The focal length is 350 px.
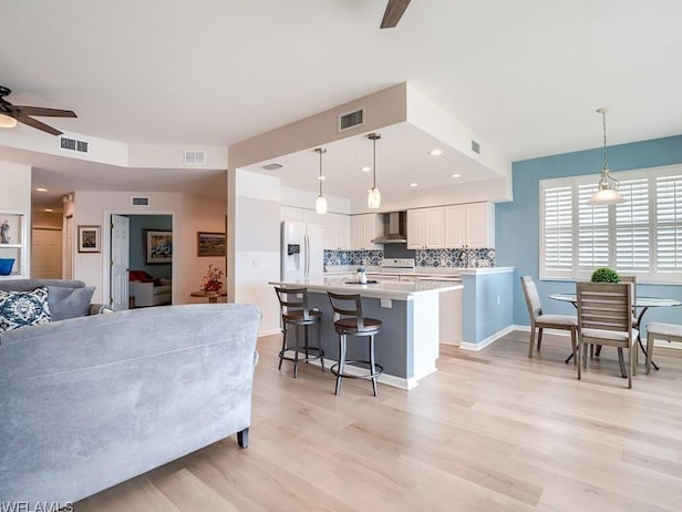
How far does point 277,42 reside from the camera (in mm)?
2587

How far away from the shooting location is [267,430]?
7.89ft

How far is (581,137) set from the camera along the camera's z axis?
4.68m

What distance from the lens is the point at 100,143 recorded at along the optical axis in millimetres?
4775

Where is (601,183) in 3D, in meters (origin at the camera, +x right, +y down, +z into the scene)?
(2.88, -0.80, 3.82)

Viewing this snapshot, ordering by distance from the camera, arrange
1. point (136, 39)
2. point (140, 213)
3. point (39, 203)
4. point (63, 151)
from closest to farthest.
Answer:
point (136, 39), point (63, 151), point (140, 213), point (39, 203)

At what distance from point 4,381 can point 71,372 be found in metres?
0.20

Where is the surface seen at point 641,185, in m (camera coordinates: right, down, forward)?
(4.20, -0.98, 4.84)

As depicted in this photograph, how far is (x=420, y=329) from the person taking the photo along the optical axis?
338 cm

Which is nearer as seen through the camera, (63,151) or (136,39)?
(136,39)

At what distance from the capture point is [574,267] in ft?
17.6

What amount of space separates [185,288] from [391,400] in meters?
5.47

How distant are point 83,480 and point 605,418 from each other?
3.26 metres

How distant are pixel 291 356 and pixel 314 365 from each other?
1.37ft

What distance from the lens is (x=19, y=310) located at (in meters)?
2.83

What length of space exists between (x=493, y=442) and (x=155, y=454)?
1.98m

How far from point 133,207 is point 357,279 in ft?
17.0

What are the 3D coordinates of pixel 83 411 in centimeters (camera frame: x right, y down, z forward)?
(-111, 67, 150)

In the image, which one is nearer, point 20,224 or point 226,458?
point 226,458

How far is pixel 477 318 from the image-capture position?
15.0ft

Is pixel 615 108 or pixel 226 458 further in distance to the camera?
pixel 615 108

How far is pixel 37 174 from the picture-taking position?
17.5 ft

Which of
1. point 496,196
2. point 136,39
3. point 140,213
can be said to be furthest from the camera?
point 140,213
